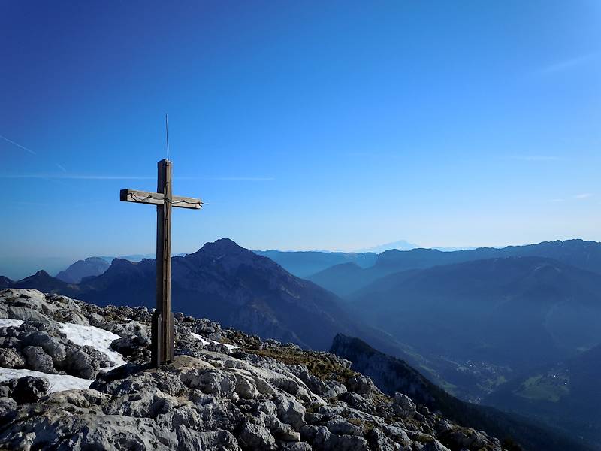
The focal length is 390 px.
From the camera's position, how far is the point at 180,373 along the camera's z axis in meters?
12.8

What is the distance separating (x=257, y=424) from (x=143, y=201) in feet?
26.4

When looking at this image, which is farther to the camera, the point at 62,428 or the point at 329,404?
the point at 329,404

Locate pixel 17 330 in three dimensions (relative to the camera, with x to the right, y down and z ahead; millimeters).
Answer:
(-12176, 4511, 16641)

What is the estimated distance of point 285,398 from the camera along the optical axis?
13.0 m

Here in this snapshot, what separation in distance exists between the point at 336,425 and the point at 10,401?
946 cm

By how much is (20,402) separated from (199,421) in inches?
214

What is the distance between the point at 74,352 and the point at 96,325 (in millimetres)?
6408

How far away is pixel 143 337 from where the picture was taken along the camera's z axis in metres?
19.7

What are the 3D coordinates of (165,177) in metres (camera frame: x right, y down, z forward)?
(-4.91, -1.74, 14.08)

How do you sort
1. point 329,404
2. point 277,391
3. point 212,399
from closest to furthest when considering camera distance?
point 212,399 < point 277,391 < point 329,404

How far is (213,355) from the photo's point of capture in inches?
660

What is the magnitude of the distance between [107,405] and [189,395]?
2429 mm

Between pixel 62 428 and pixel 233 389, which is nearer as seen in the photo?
pixel 62 428

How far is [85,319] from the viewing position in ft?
71.1

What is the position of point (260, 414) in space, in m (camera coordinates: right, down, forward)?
(-1.20, 5.64, 11.54)

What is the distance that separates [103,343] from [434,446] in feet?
51.4

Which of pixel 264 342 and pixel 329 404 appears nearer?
pixel 329 404

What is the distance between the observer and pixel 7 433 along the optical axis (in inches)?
325

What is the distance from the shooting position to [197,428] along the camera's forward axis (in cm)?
1021

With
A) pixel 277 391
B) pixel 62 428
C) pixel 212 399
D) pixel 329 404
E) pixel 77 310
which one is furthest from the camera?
pixel 77 310

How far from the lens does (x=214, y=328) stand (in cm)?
3253

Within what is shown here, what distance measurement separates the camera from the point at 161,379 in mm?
12031
